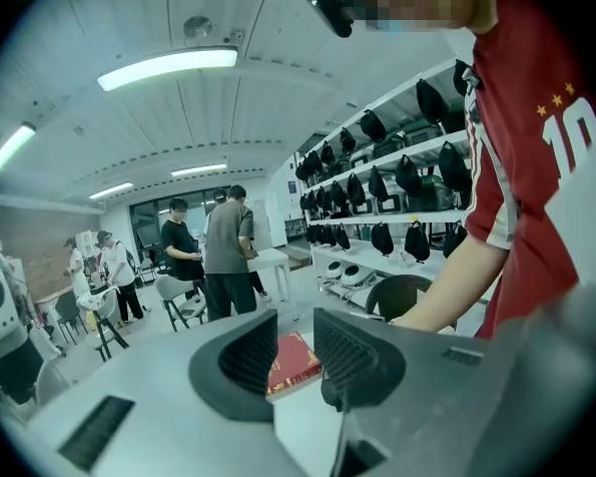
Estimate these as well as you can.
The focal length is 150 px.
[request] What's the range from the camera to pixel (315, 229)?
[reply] Somewhere near 184.5 cm.
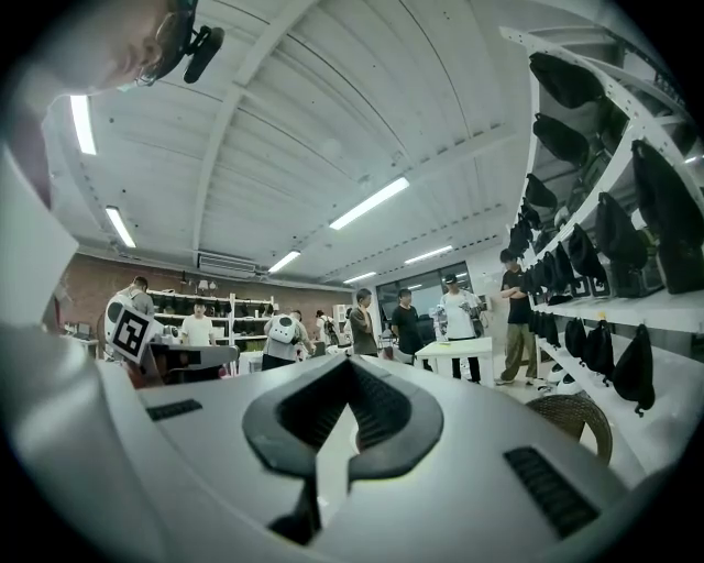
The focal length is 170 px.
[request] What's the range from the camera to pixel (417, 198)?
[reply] Somewhere near 235.3 cm.
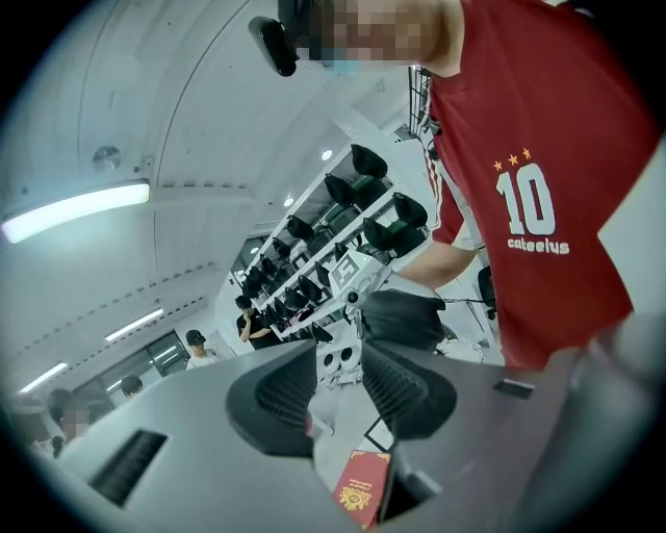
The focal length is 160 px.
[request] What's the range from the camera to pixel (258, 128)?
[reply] Somewhere near 123.9 cm.
